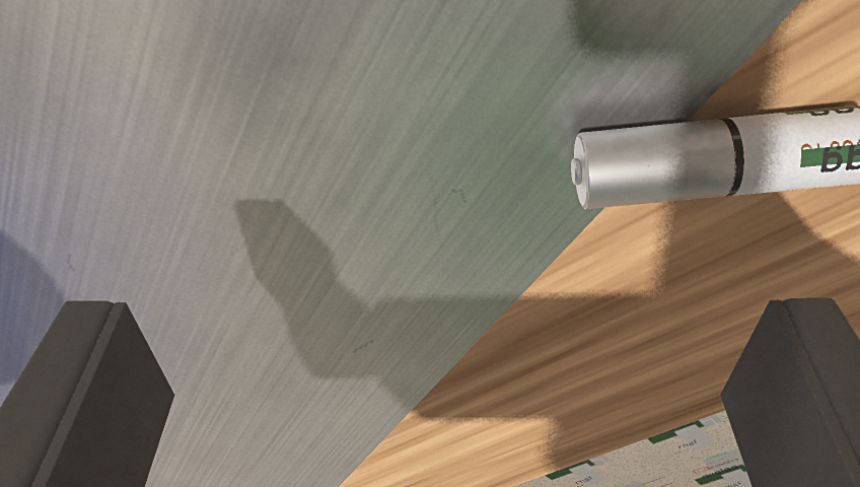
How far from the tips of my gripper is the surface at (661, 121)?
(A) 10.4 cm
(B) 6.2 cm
(B)
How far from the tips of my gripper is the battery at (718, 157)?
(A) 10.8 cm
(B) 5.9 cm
(B)
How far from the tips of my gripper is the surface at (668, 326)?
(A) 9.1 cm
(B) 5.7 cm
(A)
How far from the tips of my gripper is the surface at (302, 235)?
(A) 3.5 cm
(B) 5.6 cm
(B)
